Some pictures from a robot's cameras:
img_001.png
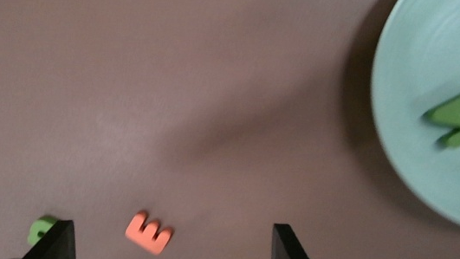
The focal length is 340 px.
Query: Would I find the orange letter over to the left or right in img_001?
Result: left
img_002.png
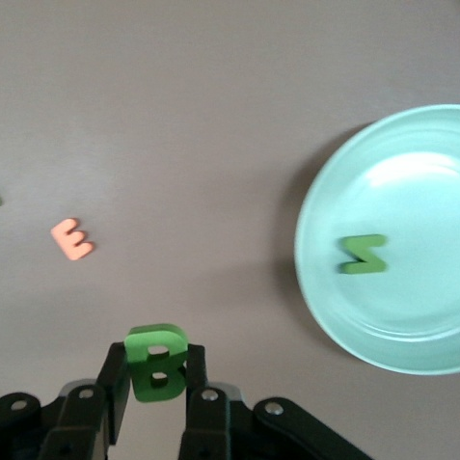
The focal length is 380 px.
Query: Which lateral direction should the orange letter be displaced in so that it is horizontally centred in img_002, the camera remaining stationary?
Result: right
